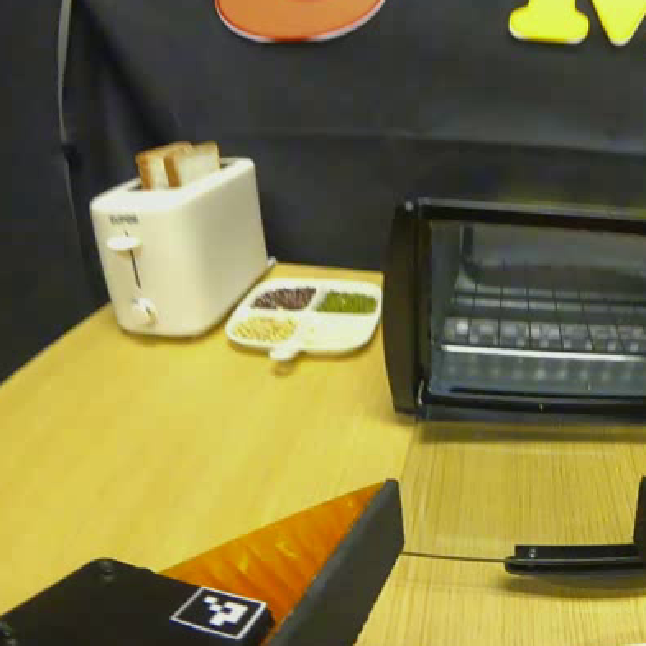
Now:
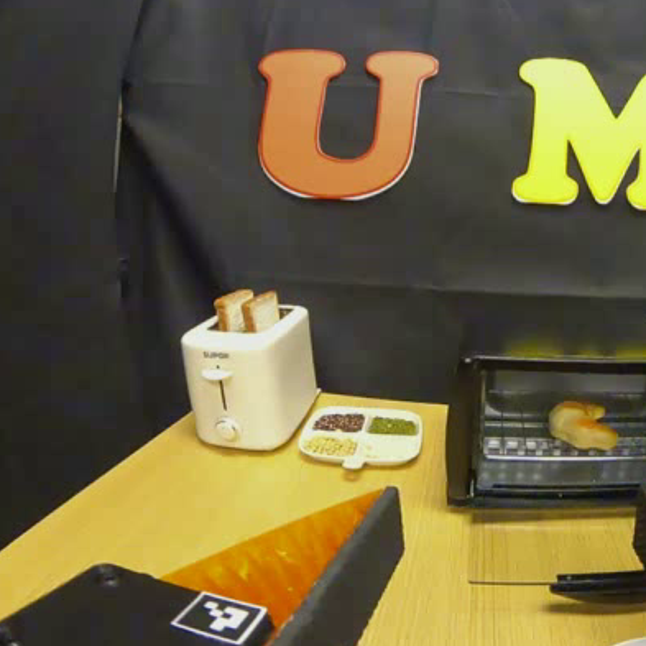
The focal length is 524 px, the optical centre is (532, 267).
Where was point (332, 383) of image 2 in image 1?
[287, 253]
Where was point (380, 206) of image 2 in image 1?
[351, 46]
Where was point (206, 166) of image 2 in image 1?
[157, 22]
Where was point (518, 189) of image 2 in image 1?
[516, 24]
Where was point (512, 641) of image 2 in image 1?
[452, 619]
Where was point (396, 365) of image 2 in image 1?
[363, 229]
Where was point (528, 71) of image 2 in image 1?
out of view
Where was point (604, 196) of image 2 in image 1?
[620, 36]
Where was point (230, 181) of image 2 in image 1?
[183, 32]
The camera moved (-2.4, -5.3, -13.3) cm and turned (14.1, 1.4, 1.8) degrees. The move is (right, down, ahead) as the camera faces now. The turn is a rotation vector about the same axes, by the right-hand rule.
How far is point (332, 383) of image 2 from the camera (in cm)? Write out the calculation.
Match in image 1: (287, 253)
Lens distortion: too large to triangulate
Depth by eye ≈ 79.5 cm
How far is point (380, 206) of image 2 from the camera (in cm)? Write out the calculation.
Match in image 1: (351, 46)
Lens distortion: too large to triangulate
Depth by eye ≈ 79.6 cm
